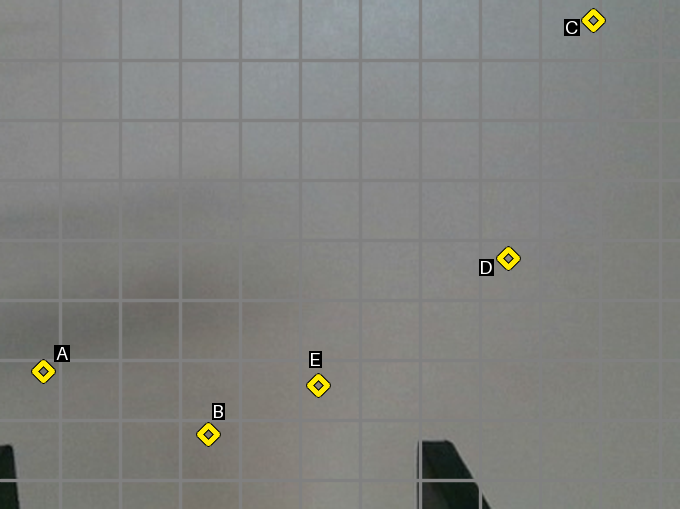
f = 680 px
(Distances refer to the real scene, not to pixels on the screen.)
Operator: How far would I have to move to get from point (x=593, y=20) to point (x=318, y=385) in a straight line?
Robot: Roughly 16.4 in
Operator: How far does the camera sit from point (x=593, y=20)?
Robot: Roughly 24.1 in
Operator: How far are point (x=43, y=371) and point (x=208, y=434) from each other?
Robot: Roughly 6.7 in
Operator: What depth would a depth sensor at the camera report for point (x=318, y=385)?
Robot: Roughly 26.3 in
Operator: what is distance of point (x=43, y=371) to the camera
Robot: Roughly 24.8 in
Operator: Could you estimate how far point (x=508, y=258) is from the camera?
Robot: Roughly 25.9 in
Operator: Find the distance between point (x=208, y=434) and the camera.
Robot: Roughly 26.3 in
